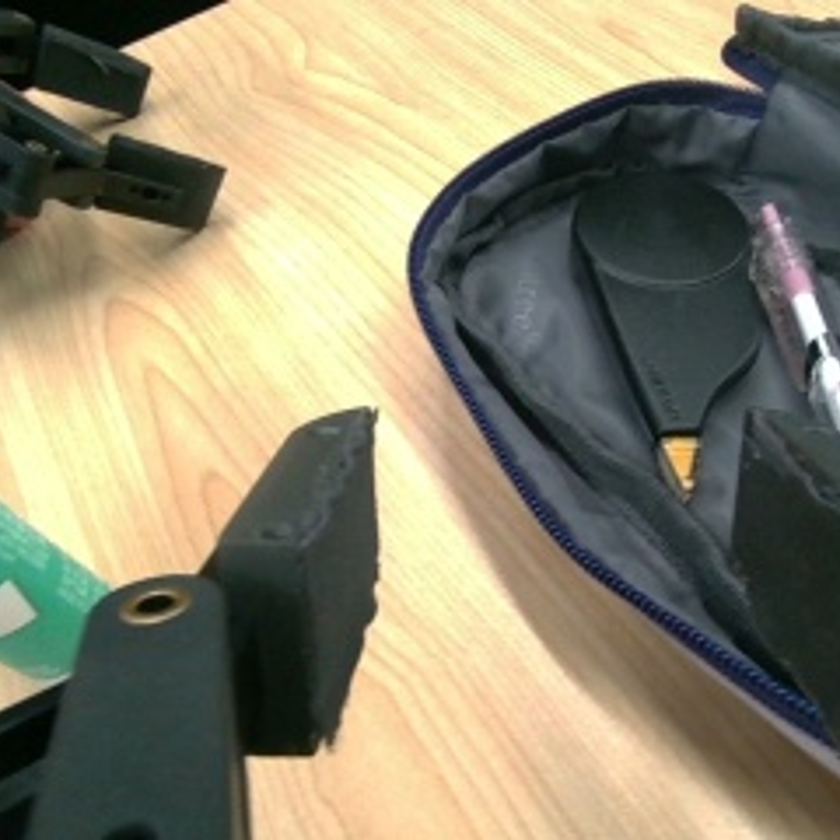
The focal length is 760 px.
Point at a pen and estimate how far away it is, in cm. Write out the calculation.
Position in the image: (820, 362)
Endpoints: (784, 358), (835, 335)
Span in the image = sqrt((835 - 784)^2 + (358 - 335)^2) = 56 px
True span: about 1.3 cm
Depth = focal length * true span / span in the image = 760 * 1.3 / 56 = 17.6 cm
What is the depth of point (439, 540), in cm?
18.7
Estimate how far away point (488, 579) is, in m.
0.179
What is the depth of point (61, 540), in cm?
20.3
